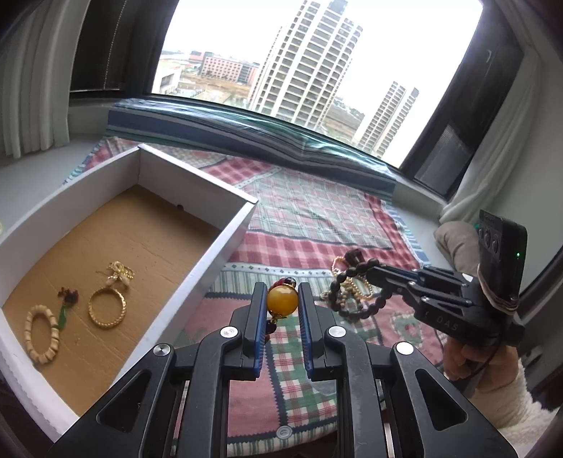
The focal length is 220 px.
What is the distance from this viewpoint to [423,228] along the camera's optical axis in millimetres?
998

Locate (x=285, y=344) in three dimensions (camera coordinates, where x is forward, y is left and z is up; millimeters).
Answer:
(331, -7, -188)

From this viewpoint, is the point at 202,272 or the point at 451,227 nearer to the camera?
the point at 202,272

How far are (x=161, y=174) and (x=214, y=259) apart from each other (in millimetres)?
265

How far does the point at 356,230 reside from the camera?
668mm

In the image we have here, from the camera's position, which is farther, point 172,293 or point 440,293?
point 172,293

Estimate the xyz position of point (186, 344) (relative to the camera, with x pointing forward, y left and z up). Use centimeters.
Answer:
(26.7, 13.6, -16.5)

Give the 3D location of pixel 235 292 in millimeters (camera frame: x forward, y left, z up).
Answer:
(363, 79, -108)

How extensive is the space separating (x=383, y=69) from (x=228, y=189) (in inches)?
34.78

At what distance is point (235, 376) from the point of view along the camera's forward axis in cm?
6.3

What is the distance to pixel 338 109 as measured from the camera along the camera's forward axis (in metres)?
0.830

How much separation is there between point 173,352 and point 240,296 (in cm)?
31.2

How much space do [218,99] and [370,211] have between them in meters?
0.724

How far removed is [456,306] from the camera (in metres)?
0.136

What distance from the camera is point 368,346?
0.068m

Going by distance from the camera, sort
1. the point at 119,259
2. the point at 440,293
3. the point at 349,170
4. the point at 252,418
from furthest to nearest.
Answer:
1. the point at 349,170
2. the point at 119,259
3. the point at 252,418
4. the point at 440,293

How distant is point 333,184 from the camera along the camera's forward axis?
82.0cm

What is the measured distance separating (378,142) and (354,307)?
2.813ft

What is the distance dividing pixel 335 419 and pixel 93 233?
530 mm

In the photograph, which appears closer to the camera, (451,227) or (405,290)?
(405,290)

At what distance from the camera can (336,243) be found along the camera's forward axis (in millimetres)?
581

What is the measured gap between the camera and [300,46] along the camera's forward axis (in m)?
0.621

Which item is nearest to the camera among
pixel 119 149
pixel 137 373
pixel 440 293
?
pixel 137 373
